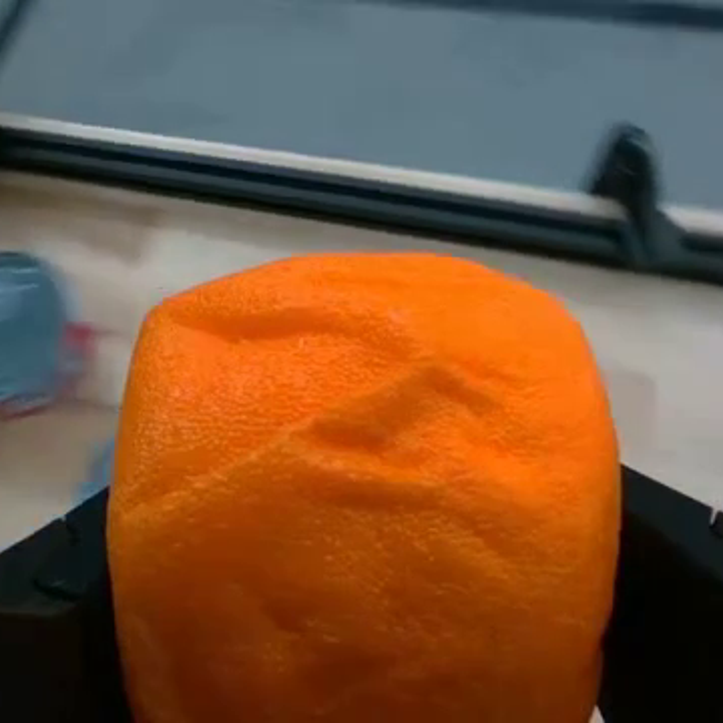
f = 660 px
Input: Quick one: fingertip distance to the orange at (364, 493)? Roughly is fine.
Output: 4cm
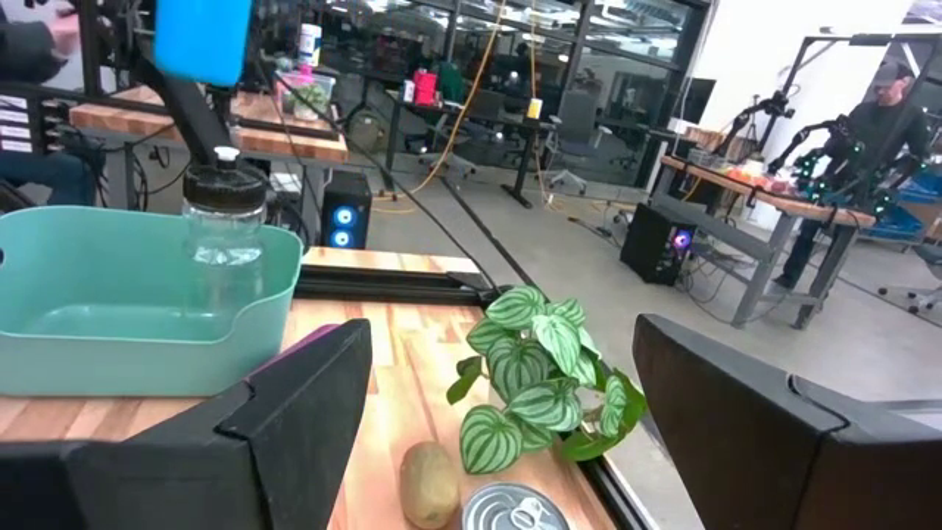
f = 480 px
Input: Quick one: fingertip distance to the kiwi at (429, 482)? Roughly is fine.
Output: 31cm
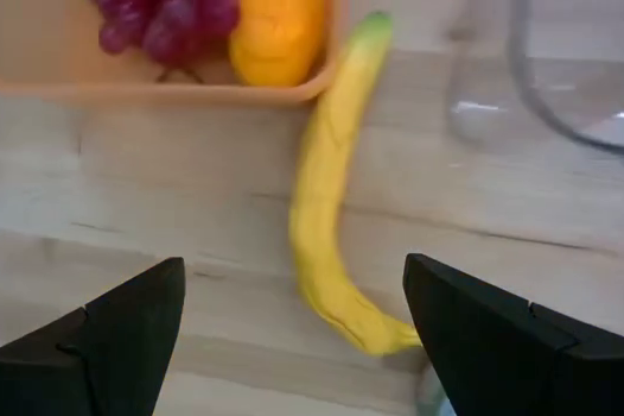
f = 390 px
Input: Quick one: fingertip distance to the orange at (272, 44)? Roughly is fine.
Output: 13cm
